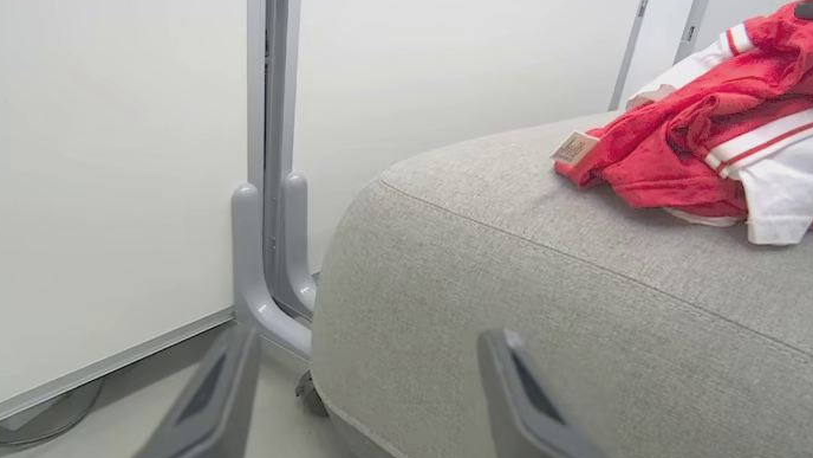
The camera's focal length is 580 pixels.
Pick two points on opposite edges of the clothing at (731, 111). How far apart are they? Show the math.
Real size ≈ 14.0 cm
Endpoints: (698, 221), (761, 17)
Size in the image = √((761 − 698)² + (221 − 17)²) = 214 px
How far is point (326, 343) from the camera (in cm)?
52.7
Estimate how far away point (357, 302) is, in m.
0.48
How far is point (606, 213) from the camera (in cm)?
38.8
